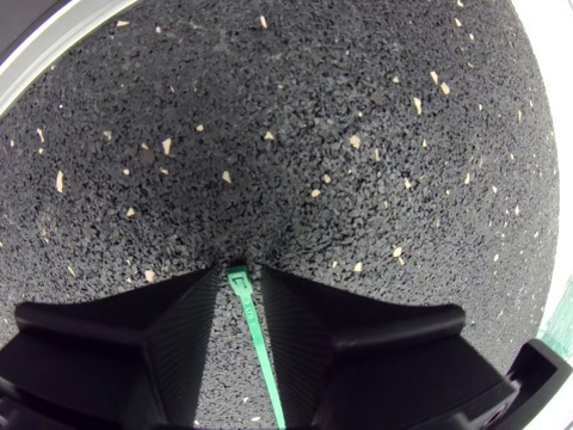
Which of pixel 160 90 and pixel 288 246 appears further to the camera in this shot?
pixel 288 246

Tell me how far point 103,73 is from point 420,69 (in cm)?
14.3

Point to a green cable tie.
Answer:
(254,335)

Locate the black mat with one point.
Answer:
(266, 142)

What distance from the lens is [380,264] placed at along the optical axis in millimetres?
125

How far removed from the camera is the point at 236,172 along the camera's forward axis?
0.103 meters

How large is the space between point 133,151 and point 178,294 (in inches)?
2.54

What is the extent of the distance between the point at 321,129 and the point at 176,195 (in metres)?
0.064

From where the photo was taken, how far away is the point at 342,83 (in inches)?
3.98

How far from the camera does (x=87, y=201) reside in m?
0.094

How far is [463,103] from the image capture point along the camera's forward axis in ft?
0.372

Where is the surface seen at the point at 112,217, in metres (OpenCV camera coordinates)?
(-0.073, 0.002, 0.098)

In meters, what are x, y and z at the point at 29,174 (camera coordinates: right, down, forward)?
(-0.121, -0.018, 0.084)

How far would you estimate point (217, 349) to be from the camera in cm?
12.3

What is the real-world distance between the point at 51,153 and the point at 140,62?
0.058 meters

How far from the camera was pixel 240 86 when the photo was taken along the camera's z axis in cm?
9.5

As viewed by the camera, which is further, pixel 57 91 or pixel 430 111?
pixel 430 111

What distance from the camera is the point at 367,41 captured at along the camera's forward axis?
9.8cm
